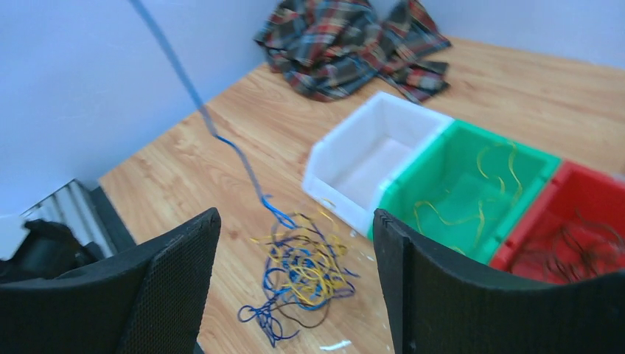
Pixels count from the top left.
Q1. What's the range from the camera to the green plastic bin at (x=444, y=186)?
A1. about 42.6 centimeters

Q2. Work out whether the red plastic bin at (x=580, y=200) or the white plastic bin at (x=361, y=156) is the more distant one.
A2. the white plastic bin

